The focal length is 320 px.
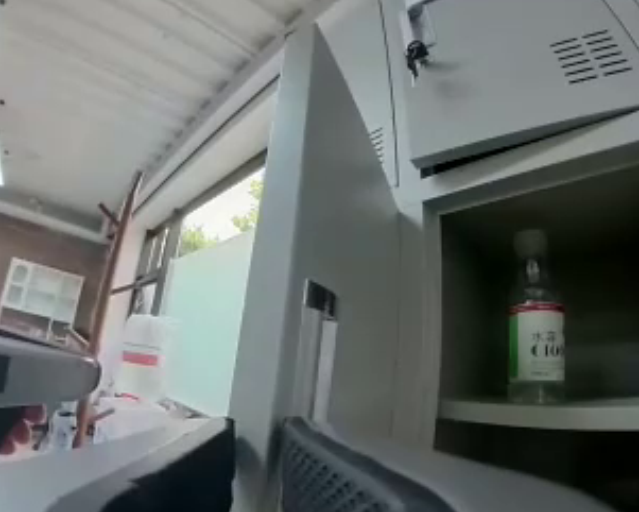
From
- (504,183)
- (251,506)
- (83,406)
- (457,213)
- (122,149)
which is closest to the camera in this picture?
(251,506)

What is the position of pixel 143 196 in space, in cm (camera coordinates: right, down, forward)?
(-194.4, -68.4, 320.7)

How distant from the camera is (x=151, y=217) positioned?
349.4 centimetres

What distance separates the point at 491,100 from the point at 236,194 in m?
2.469

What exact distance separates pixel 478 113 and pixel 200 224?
2963 millimetres

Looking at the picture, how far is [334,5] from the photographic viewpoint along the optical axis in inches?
53.42

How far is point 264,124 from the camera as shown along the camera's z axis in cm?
199.9

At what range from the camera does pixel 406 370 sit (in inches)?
12.40

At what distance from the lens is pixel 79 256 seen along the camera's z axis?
3.622 meters

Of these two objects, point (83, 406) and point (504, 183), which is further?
point (83, 406)

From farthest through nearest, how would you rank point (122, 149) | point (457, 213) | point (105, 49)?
point (122, 149)
point (105, 49)
point (457, 213)

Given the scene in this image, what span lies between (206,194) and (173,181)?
0.344 meters

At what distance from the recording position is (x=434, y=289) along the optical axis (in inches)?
13.21

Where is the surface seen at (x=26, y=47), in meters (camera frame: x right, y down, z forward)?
(-1.957, -1.507, 1.437)

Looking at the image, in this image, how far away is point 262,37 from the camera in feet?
5.608

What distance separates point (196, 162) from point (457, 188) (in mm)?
2493

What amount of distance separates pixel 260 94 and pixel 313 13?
1.919ft

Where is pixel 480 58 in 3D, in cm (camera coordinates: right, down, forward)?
(19.0, -22.1, 32.7)

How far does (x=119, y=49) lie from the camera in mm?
1650

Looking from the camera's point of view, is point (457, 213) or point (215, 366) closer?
point (457, 213)

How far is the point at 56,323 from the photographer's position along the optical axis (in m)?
3.255

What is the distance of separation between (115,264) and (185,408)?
1.727 m

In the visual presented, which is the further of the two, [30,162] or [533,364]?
[30,162]
